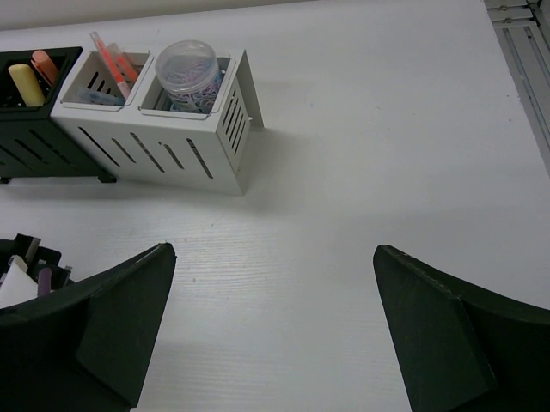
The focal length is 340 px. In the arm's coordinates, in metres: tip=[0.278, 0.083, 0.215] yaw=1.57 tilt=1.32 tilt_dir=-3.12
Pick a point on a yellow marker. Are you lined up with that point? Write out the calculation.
Yellow marker: pixel (21, 73)
Spot straight below the gripper: (301, 321)
Error right in the picture ≈ -0.297 m
Error up in the picture ≈ 0.254 m
Picture right, in the arm's axes = (cos(yaw), sin(yaw)) = (cos(1.57), sin(1.57)) = (0.001, 1.000)
Picture up, in the arm's axes = (-sin(yaw), cos(yaw)) = (-1.000, 0.001)
Move = error right × picture right + error up × picture up = -0.297 × (0.001, 1.000) + 0.254 × (-1.000, 0.001) = (-0.254, -0.297) m
Target = tip + move = (0.278, 0.083) + (-0.254, -0.297) = (0.024, -0.214) m
Distance to move = √((-0.254)² + (-0.297)²) = 0.391 m
Lined up (within 0.02 m)? 0.391 ≥ 0.02, so no
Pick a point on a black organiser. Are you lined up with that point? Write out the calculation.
Black organiser: pixel (37, 149)
Spot straight below the gripper: (301, 321)
Error right in the picture ≈ -0.291 m
Error up in the picture ≈ 0.182 m
Picture right, in the arm's axes = (cos(yaw), sin(yaw)) = (cos(1.57), sin(1.57)) = (0.001, 1.000)
Picture up, in the arm's axes = (-sin(yaw), cos(yaw)) = (-1.000, 0.001)
Move = error right × picture right + error up × picture up = -0.291 × (0.001, 1.000) + 0.182 × (-1.000, 0.001) = (-0.182, -0.291) m
Target = tip + move = (0.278, 0.083) + (-0.182, -0.291) = (0.096, -0.208) m
Distance to move = √((-0.182)² + (-0.291)²) = 0.343 m
Lined up (within 0.02 m)? 0.343 ≥ 0.02, so no
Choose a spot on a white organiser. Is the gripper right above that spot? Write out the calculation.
White organiser: pixel (143, 142)
Spot straight below the gripper: (301, 321)
Error right in the picture ≈ -0.148 m
Error up in the picture ≈ 0.164 m
Picture right, in the arm's axes = (cos(yaw), sin(yaw)) = (cos(1.57), sin(1.57)) = (0.001, 1.000)
Picture up, in the arm's axes = (-sin(yaw), cos(yaw)) = (-1.000, 0.001)
Move = error right × picture right + error up × picture up = -0.148 × (0.001, 1.000) + 0.164 × (-1.000, 0.001) = (-0.164, -0.148) m
Target = tip + move = (0.278, 0.083) + (-0.164, -0.148) = (0.114, -0.065) m
Distance to move = √((-0.164)² + (-0.148)²) = 0.221 m
Lined up (within 0.02 m)? 0.221 ≥ 0.02, so no
